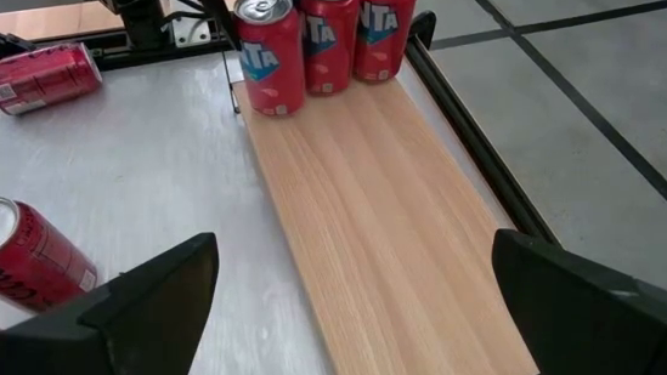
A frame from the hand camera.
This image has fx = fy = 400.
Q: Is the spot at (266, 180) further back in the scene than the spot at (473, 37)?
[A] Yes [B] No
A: [B] No
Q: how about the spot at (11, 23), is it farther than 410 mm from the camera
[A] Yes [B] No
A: [A] Yes
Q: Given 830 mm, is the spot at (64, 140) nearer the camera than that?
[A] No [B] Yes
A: [B] Yes
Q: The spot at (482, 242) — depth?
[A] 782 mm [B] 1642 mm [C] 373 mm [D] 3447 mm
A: [C] 373 mm
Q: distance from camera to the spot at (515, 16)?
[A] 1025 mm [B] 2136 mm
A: [B] 2136 mm
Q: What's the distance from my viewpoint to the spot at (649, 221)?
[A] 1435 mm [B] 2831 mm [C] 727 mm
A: [A] 1435 mm
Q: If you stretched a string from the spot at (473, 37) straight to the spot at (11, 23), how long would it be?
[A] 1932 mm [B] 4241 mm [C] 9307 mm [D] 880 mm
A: [A] 1932 mm
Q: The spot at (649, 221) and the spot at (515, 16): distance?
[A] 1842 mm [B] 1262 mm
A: [B] 1262 mm
